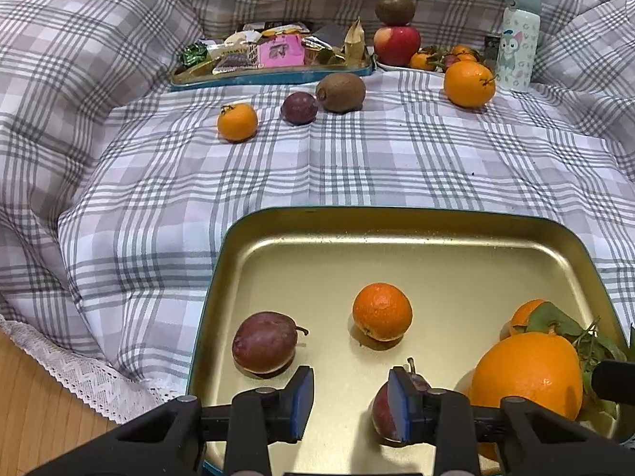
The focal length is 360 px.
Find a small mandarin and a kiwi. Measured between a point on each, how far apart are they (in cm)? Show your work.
Small mandarin: at (382, 311), depth ≈ 22.3 cm
Kiwi: at (340, 92), depth ≈ 36.7 cm
Offset in the image plane ≈ 24.4 cm
Depth offset = 36.7 − 22.3 = 14.4 cm
Total distance = √(offset in the image plane² + depth offset²) = √(24.4² + 14.4²) = 28.3 cm
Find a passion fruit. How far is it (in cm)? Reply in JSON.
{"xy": [299, 107], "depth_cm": 35.2}
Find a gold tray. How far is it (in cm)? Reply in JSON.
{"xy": [399, 248], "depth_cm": 29.7}
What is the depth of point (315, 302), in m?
0.265
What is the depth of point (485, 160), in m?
0.351
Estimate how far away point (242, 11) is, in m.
0.472
